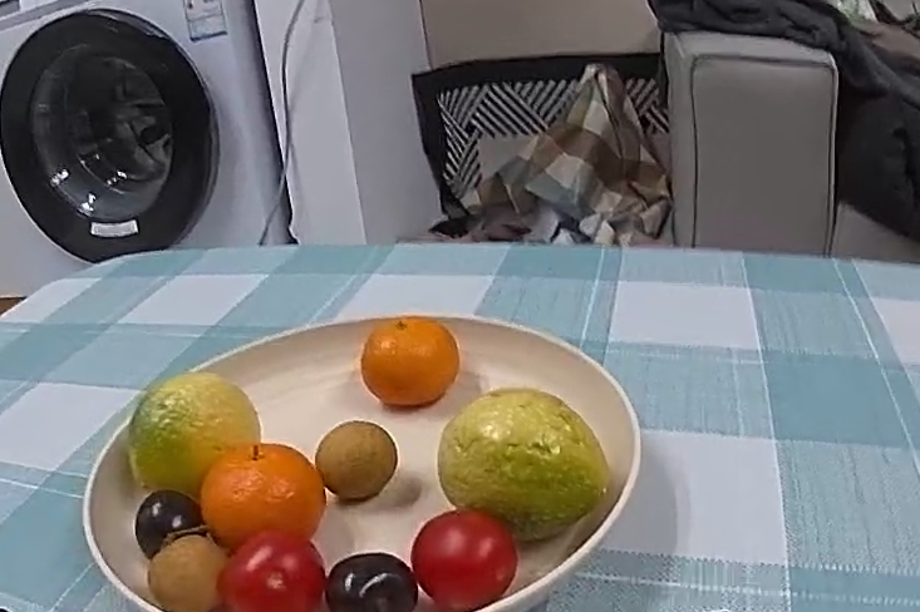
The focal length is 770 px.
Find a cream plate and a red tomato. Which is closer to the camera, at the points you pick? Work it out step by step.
Cream plate: pixel (301, 376), depth ≈ 36.4 cm
Red tomato: pixel (461, 558), depth ≈ 22.0 cm
Compare the depths: 22.0 < 36.4
Closer to the camera: red tomato
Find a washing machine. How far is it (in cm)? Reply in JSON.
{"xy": [133, 167], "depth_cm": 148.9}
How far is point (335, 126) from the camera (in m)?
1.217
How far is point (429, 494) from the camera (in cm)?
28.7
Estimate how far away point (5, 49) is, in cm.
129.3
